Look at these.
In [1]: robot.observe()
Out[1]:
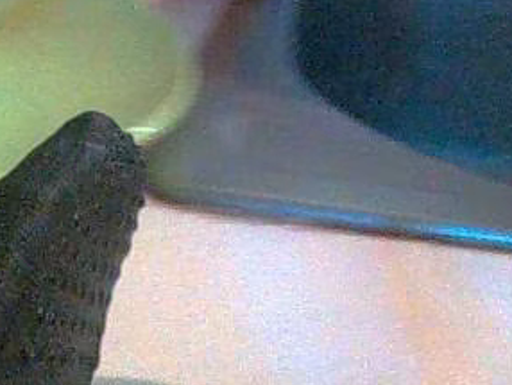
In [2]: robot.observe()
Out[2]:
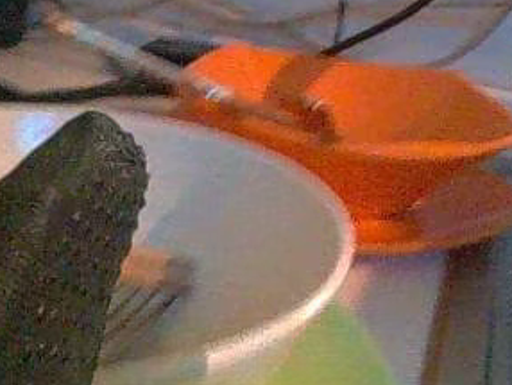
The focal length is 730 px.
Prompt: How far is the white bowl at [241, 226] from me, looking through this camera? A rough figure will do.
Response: About 235 mm

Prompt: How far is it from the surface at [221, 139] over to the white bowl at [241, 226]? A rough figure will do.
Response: About 38 mm

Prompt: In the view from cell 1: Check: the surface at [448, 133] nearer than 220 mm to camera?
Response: No

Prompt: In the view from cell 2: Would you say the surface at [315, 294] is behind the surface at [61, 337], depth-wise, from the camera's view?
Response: Yes

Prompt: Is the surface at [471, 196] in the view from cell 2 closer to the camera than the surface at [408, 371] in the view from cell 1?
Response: No

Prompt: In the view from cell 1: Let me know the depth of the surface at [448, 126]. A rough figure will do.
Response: About 545 mm

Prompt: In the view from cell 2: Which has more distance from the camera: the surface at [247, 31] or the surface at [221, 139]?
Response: The surface at [247, 31]

